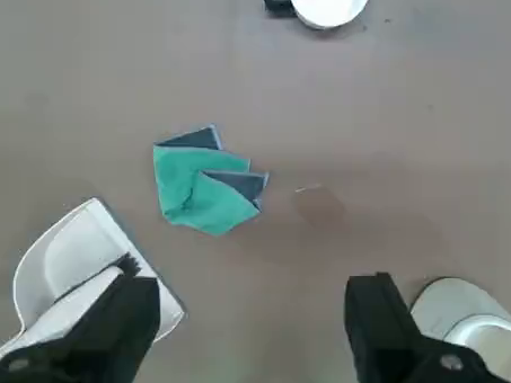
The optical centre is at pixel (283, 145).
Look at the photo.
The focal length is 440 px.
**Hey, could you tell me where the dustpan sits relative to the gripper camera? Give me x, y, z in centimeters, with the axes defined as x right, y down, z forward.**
(-30.6, 18.0, 65.2)

